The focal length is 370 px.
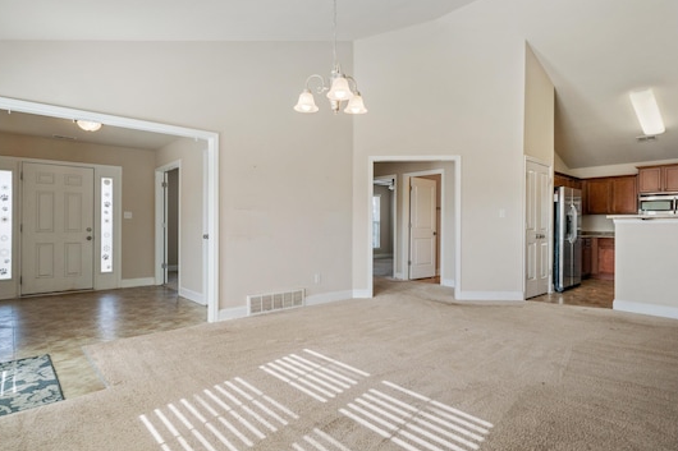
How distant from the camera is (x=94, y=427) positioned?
2113 millimetres

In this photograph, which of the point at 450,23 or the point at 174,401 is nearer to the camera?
the point at 174,401

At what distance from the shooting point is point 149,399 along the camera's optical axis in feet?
8.03

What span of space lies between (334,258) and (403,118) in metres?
2.33

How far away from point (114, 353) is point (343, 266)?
10.1ft

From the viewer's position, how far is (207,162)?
4.76 metres

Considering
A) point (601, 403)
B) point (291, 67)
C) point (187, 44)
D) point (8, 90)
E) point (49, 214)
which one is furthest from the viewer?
point (49, 214)

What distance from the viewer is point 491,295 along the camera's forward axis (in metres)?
5.37

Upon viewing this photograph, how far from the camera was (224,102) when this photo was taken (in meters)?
4.46

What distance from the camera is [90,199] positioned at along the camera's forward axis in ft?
21.7

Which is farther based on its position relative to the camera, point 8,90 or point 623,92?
point 623,92

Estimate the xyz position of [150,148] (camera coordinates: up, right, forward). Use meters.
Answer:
(1.45, -3.54, 7.12)

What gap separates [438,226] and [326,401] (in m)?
6.07

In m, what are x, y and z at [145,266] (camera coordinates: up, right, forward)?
(-0.77, -3.64, 7.14)

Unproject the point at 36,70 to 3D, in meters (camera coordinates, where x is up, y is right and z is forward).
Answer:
(1.33, -2.59, 3.27)

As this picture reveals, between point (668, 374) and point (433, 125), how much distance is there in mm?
3932

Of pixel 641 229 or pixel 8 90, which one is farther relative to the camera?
pixel 641 229

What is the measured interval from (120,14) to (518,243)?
5.31 meters

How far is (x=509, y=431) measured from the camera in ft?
6.53

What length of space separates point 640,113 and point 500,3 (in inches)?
131

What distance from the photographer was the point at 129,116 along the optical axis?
12.4 feet

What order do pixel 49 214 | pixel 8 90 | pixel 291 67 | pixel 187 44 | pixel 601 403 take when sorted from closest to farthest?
pixel 601 403 → pixel 8 90 → pixel 187 44 → pixel 291 67 → pixel 49 214

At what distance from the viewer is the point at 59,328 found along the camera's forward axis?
4.21 metres
